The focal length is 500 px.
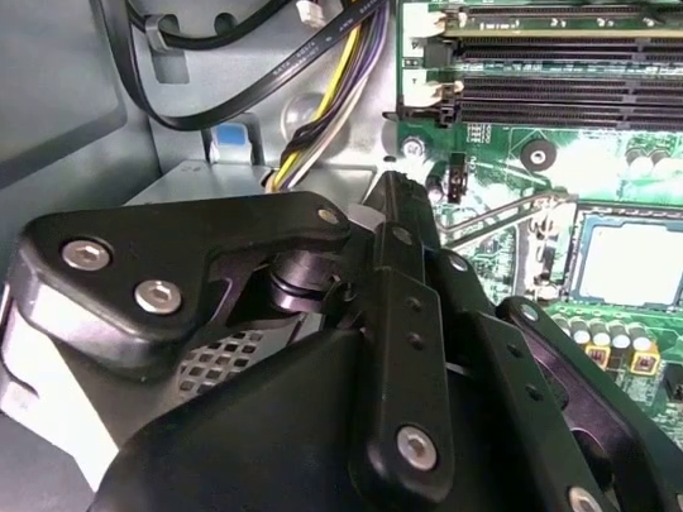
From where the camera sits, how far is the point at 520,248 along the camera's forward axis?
0.616ft

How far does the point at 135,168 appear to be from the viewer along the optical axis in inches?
8.49

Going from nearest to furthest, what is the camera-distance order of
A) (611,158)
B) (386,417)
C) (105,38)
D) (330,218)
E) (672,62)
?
1. (386,417)
2. (330,218)
3. (672,62)
4. (611,158)
5. (105,38)

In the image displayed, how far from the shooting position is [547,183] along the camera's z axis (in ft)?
0.572

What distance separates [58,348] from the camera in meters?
0.068

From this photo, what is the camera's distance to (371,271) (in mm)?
105

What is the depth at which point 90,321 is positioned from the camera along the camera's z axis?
2.61 inches

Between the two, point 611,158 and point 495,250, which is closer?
point 611,158

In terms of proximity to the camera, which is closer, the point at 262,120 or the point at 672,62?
the point at 672,62

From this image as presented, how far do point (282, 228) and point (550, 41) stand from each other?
0.103 meters

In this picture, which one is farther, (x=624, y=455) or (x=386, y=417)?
(x=624, y=455)

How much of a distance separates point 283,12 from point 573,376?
150 mm

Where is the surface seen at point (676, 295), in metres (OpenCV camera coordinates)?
(0.123, 0.015, 0.179)

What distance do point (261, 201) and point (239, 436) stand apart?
56 millimetres

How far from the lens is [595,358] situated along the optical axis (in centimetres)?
19.9

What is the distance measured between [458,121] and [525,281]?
0.070 m

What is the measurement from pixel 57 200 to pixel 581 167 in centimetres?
18.1

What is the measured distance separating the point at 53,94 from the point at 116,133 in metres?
0.035

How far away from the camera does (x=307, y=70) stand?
0.603ft

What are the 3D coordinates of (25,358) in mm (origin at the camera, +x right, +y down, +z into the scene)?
(-45, 15, 73)

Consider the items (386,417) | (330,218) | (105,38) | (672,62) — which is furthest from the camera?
(105,38)

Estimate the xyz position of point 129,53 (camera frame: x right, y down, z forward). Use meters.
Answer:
(-0.053, -0.051, 0.124)

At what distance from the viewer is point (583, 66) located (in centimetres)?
15.1
